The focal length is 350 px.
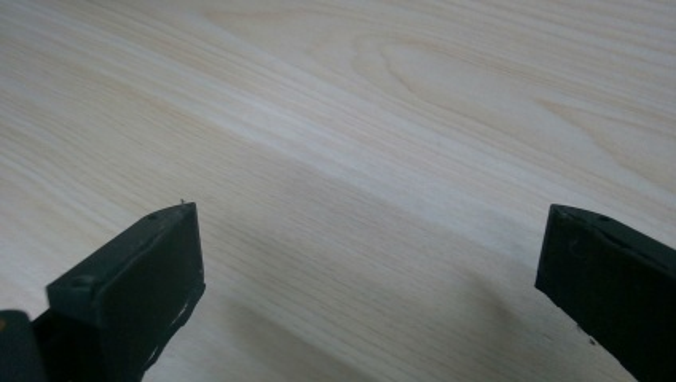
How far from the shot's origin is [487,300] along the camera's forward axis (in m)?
0.106

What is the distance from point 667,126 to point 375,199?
0.387 feet

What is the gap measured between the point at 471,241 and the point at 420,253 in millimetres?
18

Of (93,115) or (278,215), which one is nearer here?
(278,215)

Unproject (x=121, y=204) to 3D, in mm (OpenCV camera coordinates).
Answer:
(-77, 5, 122)

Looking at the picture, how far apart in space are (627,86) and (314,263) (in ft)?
0.481

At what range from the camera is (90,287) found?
0.052 m

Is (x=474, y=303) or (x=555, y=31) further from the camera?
(x=555, y=31)

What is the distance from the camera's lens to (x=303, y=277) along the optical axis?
11.0cm

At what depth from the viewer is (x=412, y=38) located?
0.514 feet

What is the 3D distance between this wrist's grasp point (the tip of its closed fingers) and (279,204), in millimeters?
30

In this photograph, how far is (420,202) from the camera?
120 mm

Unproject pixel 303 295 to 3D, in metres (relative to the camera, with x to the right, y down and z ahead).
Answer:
(-0.010, 0.032, 0.107)

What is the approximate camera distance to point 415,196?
4.79 inches

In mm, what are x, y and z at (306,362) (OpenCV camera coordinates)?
(-9, 49, 99)

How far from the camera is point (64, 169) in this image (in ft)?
0.424

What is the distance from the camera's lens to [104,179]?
0.417 feet

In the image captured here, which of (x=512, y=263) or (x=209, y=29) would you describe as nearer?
(x=512, y=263)

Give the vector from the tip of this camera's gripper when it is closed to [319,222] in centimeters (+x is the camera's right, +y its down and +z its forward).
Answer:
(-1.5, 0.4, 0.6)

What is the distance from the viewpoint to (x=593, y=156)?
0.419 feet

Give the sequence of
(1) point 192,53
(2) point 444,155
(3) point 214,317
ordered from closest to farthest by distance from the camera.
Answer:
1. (3) point 214,317
2. (2) point 444,155
3. (1) point 192,53

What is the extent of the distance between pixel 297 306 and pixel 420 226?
1.87 inches

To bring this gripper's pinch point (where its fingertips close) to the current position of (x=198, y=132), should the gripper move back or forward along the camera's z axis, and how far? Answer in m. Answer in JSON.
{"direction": "forward", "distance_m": 0.023}

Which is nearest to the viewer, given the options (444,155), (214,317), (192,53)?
(214,317)

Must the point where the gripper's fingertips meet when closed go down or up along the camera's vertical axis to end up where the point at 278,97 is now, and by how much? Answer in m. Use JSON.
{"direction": "up", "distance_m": 0.045}

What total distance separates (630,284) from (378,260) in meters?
0.063

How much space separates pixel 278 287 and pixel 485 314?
0.064m
